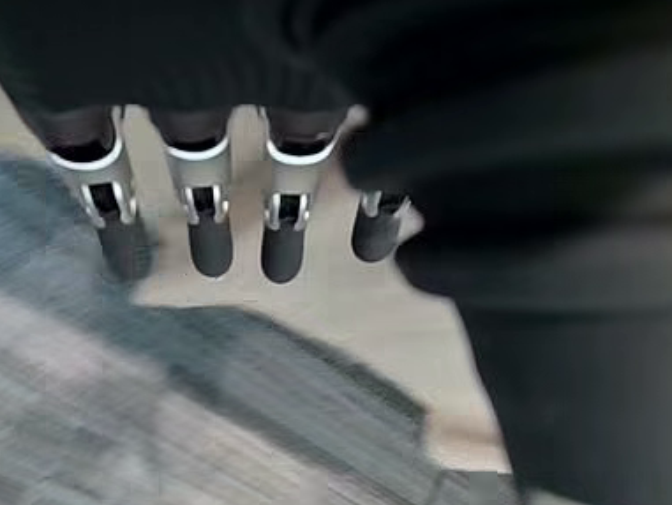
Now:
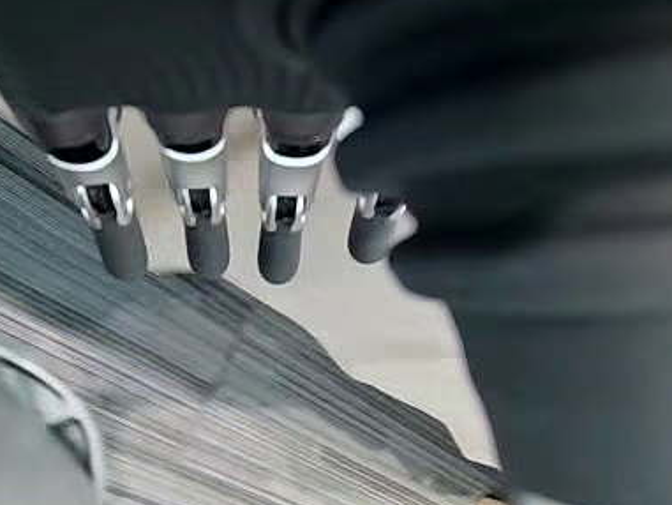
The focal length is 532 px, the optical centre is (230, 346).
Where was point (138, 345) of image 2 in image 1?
[364, 485]
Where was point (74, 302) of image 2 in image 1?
[317, 450]
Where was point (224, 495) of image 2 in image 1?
out of view
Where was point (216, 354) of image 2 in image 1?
[428, 491]
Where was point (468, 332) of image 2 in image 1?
on the gripper
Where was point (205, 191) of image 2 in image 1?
on the gripper
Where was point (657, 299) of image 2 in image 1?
on the gripper
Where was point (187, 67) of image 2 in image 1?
on the gripper
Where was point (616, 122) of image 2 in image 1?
on the gripper
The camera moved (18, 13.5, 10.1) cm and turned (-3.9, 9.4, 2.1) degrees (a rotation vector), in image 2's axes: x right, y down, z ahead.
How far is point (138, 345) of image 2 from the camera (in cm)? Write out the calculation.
Same point in image 1: (364, 485)
Lens distortion: small
Corrected for the turn = (364, 485) rotated by (3.9, -9.4, -2.1) degrees = (277, 440)
Shift in x = 277 - 138 = 139 px
Pixels from centre = 277 - 230 = 47 px
Depth = (focal length · move right - pixels from centre · move ahead) / shift = (532 · 18 - 47 · 10.1) / 139 = (9576 - 474.7) / 139 = 9101.3 / 139 = 65.5 cm
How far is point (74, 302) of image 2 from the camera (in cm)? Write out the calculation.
Same point in image 1: (317, 450)
Lens distortion: small
Corrected for the turn = (317, 450) rotated by (3.9, -9.4, -2.1) degrees = (231, 410)
Shift in x = 231 - 74 = 157 px
Pixels from centre = 231 - 230 = 1 px
Depth = (focal length · move right - pixels from centre · move ahead) / shift = (532 · 18 - 1 · 10.1) / 157 = (9576 - 10.1) / 157 = 9565.9 / 157 = 60.9 cm
